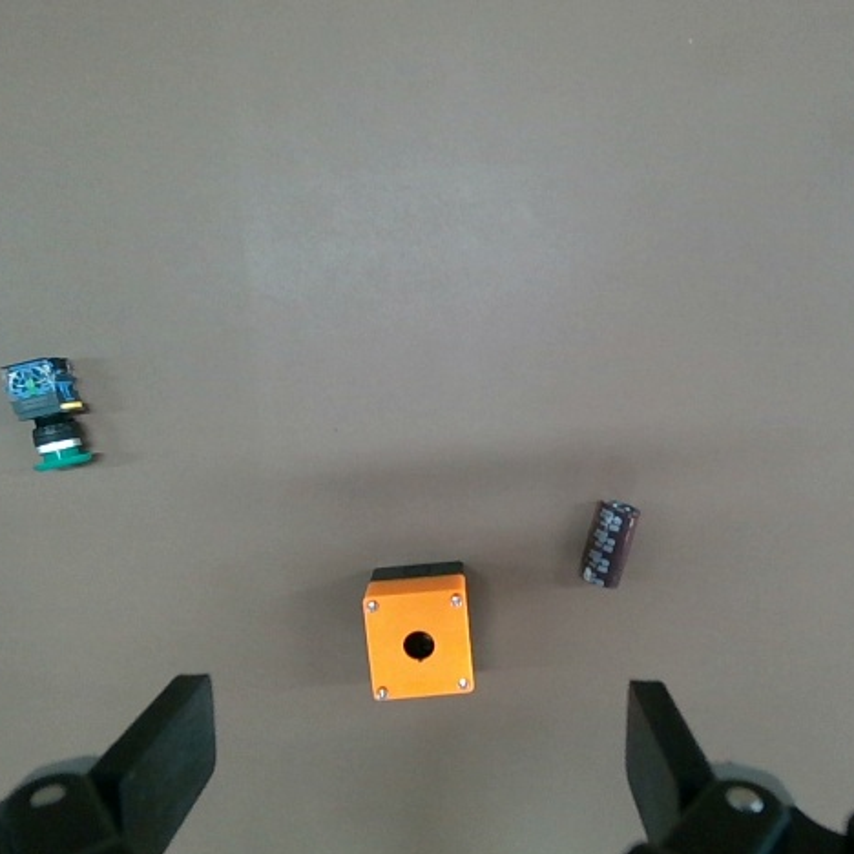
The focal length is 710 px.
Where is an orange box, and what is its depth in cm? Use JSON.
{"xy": [415, 603], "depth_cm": 49.5}
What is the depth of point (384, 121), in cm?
49.7
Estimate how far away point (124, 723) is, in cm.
56.8
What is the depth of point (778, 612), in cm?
57.3
